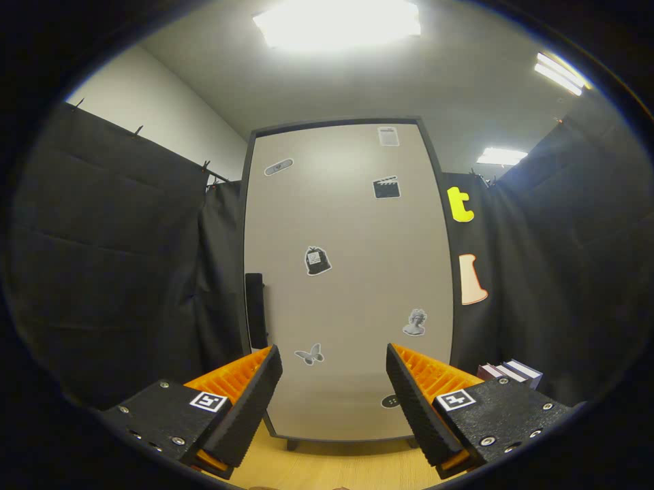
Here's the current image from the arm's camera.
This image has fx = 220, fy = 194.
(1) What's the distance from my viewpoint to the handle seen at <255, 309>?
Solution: 33.9cm
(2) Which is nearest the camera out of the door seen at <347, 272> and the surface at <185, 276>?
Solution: The door seen at <347, 272>
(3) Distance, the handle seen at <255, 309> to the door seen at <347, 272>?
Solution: 16.8cm
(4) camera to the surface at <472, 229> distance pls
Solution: 106.3cm
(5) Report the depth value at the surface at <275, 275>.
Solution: 36.4cm
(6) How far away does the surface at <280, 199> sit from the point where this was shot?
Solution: 39.0cm
